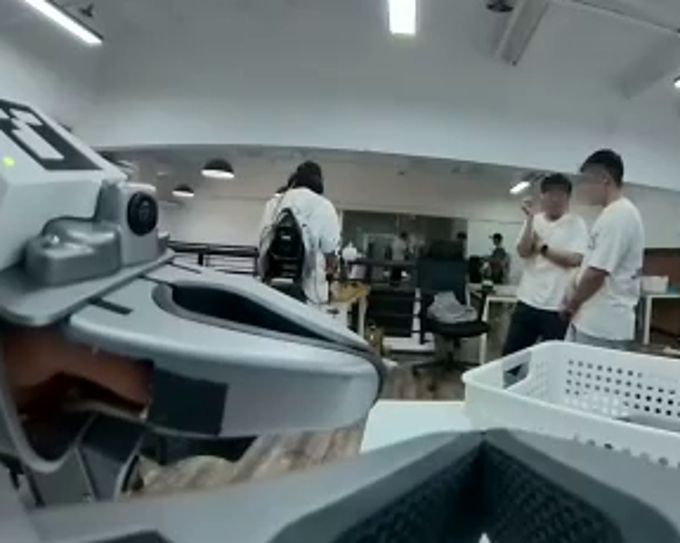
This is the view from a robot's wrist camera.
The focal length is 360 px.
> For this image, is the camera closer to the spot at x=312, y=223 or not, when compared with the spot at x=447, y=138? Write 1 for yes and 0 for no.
1
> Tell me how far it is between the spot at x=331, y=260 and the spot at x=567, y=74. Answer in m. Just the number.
3.57
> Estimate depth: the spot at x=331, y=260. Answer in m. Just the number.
2.50
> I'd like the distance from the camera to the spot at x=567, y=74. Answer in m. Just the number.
3.26
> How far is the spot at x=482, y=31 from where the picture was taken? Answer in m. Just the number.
3.18
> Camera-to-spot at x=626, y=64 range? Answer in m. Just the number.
2.74
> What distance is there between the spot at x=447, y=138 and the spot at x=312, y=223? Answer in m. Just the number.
2.14
